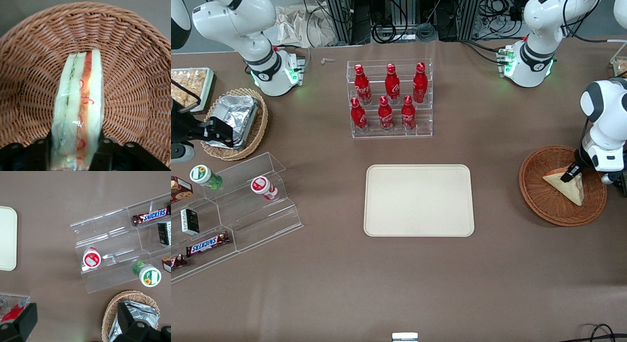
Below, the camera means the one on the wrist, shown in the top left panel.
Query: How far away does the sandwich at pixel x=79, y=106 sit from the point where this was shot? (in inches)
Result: Roughly 5.5 in.
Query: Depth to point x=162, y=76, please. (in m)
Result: Roughly 0.204 m.
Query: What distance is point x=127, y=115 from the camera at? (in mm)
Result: Roughly 228 mm.
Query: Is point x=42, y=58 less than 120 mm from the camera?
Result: No.
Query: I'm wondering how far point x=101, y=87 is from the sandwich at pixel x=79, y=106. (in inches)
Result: Roughly 1.4 in.
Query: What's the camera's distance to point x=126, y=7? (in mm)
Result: Roughly 234 mm.
